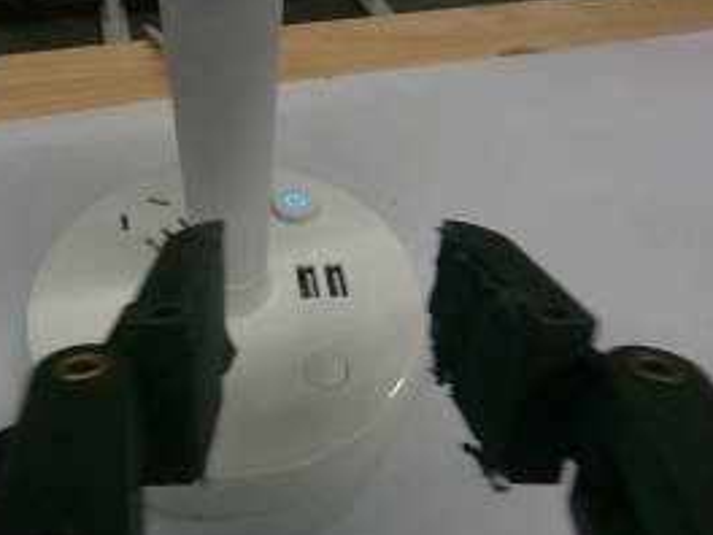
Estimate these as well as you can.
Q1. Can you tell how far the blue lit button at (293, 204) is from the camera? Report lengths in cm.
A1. around 19.2 cm

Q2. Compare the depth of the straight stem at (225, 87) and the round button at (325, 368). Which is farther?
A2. the round button

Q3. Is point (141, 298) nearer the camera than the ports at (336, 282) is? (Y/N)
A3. Y

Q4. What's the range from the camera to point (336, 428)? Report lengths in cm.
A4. around 14.8 cm

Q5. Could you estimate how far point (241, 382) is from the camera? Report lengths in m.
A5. around 0.151 m

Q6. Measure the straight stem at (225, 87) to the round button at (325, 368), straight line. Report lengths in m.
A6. around 0.079 m

